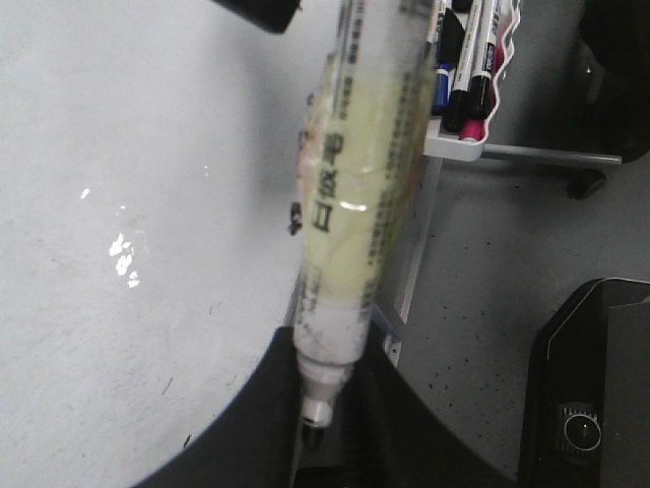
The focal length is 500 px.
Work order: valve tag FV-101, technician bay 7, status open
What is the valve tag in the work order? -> FV-101
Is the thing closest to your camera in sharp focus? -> No, the nearest object is blurry, while the surfaces behind it look somewhat clearer.
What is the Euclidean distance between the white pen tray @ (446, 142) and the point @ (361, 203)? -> ~12.5 in
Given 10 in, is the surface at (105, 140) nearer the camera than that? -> yes
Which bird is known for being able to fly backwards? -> The hummingbird is known for being able to fly backwards.
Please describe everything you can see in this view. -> A blurry, pale yellow and white tube-like object with dark printed characters is held upright in front of a glossy white board that reflects some light. At the upper right, a white tray with a wavy edge holds several markers. The area to the right is dark grey, with black parts along the edges.
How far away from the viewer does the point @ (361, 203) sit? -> ~3.2 in
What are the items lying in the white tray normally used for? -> They are normally used for writing or drawing, such as on a whiteboard.
